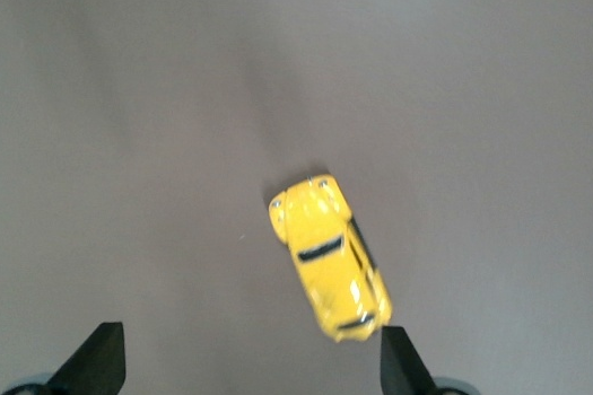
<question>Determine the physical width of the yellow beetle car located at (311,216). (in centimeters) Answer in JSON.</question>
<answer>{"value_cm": 4.5}</answer>
